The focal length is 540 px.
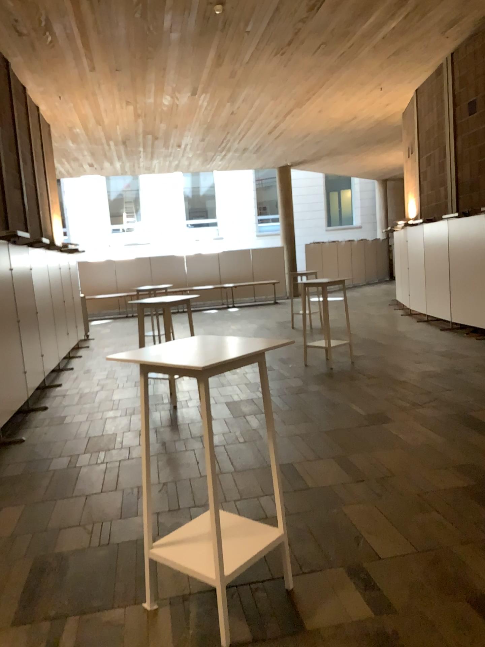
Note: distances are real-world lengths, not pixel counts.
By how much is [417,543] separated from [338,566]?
463 mm

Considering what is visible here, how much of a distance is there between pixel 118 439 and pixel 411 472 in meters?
2.50

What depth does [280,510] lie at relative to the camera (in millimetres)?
2869

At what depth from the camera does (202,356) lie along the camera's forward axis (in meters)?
2.16

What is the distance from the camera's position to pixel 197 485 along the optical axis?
3770 mm

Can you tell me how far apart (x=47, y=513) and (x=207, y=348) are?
2.05m

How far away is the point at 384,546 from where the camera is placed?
2.83 metres

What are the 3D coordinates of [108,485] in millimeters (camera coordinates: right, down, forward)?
(-950, 1207, 3875)

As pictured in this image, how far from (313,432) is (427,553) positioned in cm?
190

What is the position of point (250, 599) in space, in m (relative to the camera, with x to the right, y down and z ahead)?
(0.04, 1.29, 2.47)

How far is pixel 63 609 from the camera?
2.52 m

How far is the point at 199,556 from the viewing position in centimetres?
233

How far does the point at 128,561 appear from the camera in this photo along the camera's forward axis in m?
2.88

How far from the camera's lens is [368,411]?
195 inches

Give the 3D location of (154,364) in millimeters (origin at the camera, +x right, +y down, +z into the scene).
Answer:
(-344, 187, 2133)

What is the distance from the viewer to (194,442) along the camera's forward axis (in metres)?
4.68
